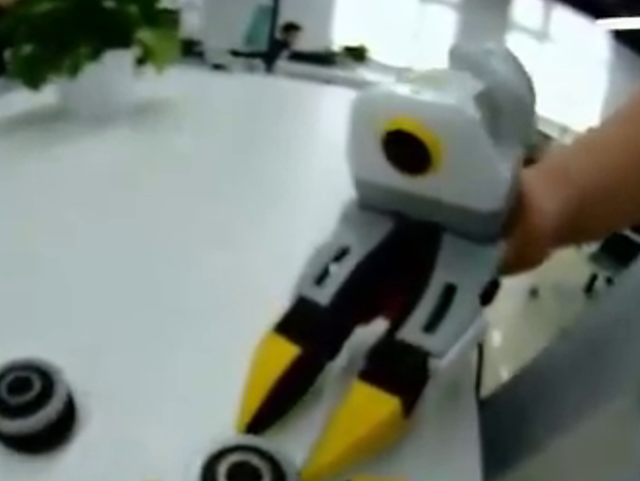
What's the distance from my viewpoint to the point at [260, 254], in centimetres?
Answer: 29.9 cm
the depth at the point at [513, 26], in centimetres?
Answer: 418.1 cm
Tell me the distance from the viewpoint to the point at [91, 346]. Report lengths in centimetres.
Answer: 18.3 cm
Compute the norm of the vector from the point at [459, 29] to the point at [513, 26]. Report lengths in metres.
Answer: 0.729 m
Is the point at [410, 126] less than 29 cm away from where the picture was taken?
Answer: yes
